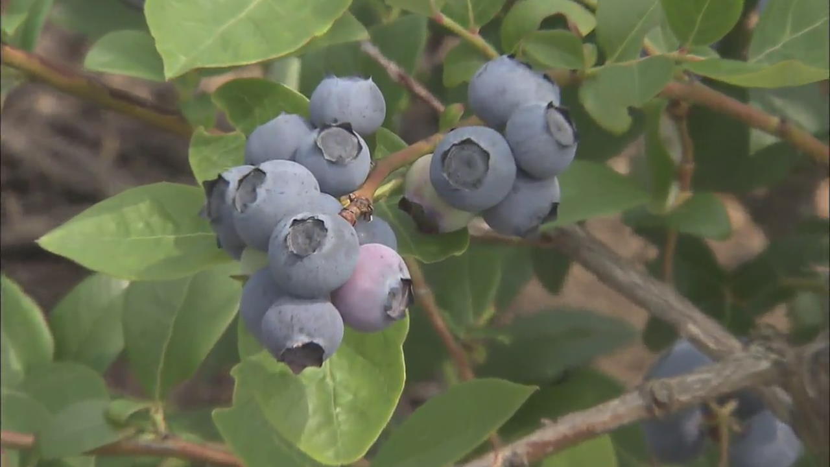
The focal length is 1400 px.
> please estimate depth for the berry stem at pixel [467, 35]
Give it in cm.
Approx. 29.4 centimetres.
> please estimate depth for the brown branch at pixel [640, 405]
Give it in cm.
Approx. 28.7 centimetres.
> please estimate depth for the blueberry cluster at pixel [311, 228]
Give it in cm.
Approx. 23.1 centimetres.
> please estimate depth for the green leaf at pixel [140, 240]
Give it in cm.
Approx. 27.5 centimetres.
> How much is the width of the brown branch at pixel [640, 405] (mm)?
Approx. 6 millimetres.
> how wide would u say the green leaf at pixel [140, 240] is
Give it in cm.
Approx. 1.8 centimetres.
